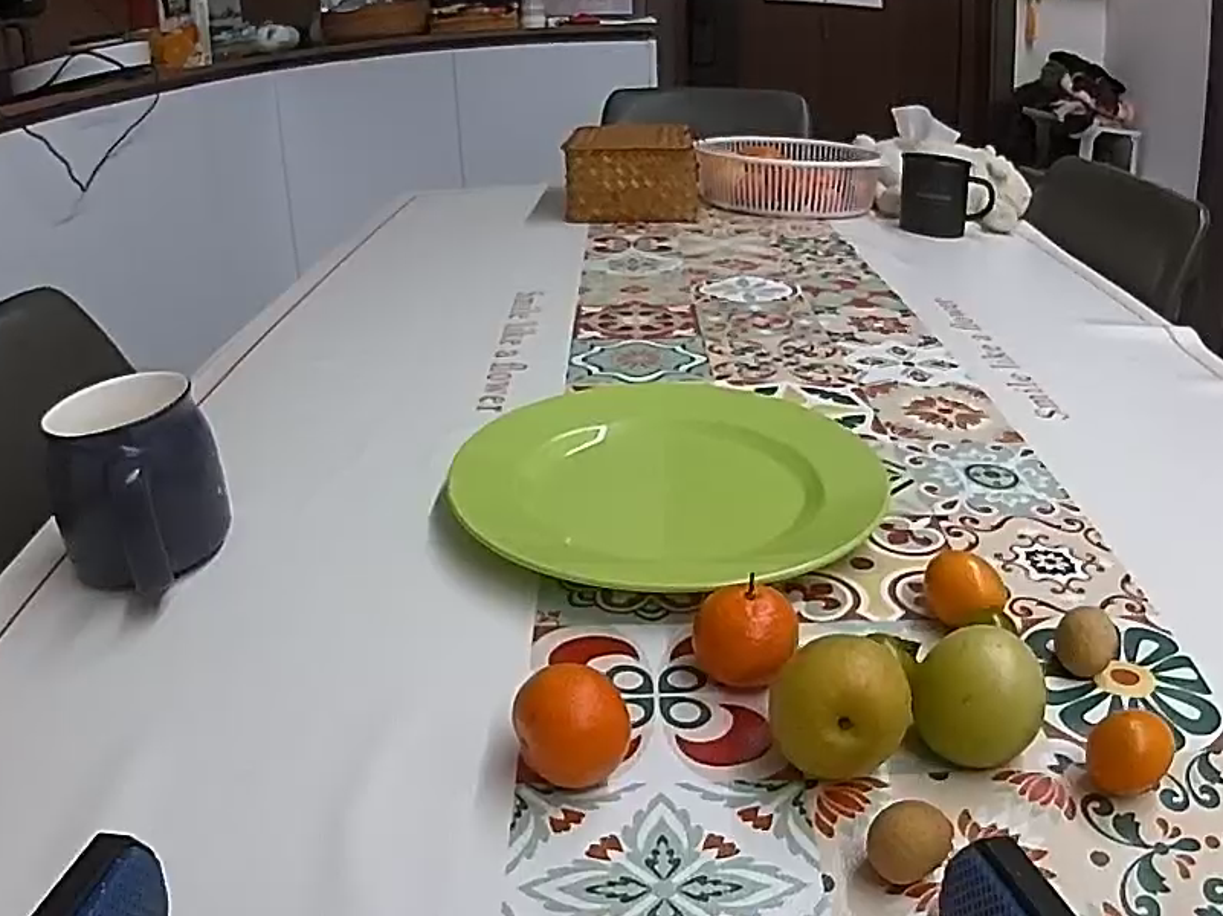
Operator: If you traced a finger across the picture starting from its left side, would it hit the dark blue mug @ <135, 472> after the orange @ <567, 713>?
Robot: no
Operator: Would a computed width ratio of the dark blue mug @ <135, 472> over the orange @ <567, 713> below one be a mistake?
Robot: yes
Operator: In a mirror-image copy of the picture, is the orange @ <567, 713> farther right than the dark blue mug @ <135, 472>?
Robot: no
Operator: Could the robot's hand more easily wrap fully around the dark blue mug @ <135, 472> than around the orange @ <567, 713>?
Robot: no
